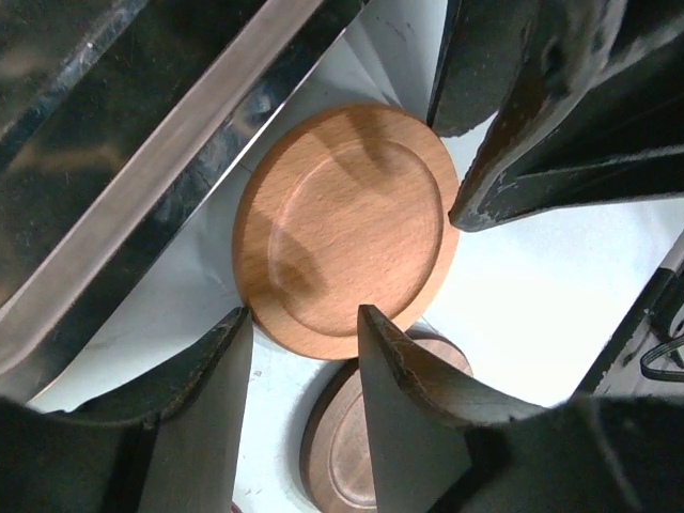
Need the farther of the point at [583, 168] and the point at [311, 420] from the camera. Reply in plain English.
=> The point at [311, 420] is further away.
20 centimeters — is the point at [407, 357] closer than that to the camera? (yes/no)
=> yes
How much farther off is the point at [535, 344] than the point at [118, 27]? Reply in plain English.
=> 13.8 centimeters.
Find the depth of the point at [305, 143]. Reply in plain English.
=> Roughly 13.9 centimeters.
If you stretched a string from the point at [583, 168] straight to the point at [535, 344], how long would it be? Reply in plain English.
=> 15.7 centimeters
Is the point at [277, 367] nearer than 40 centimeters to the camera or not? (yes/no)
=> yes
